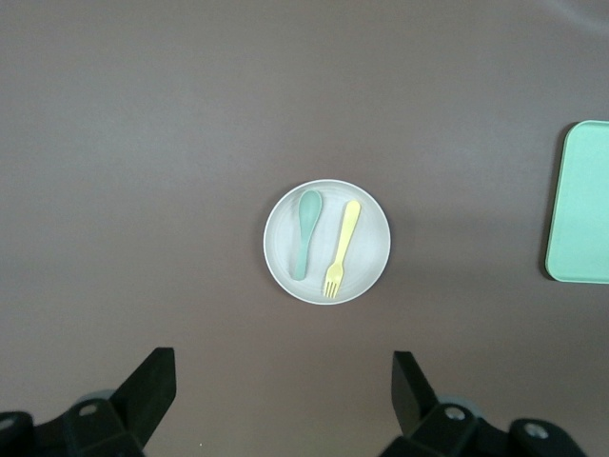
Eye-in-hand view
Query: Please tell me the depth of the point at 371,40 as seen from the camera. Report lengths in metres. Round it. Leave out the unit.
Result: 0.56
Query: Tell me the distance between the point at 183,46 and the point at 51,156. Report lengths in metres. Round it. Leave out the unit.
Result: 0.26
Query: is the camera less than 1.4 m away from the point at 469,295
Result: yes
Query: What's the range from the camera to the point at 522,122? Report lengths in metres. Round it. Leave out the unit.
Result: 0.59
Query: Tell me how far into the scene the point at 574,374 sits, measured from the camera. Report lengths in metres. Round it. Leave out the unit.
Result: 0.66
